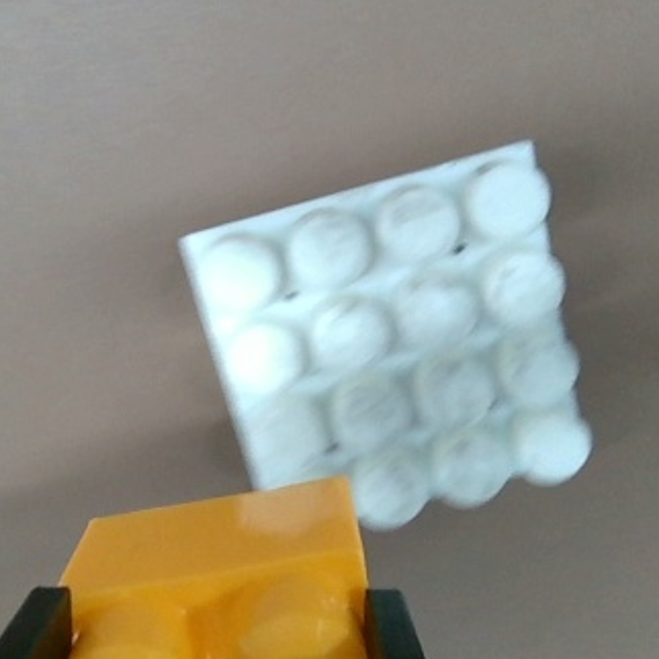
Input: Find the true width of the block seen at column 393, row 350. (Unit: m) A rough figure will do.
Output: I'd say 0.12 m.
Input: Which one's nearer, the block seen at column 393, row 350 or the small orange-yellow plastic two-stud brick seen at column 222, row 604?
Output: Looks like the small orange-yellow plastic two-stud brick.
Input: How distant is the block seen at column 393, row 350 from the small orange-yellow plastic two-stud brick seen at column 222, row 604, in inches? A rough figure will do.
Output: Just about 6 in.
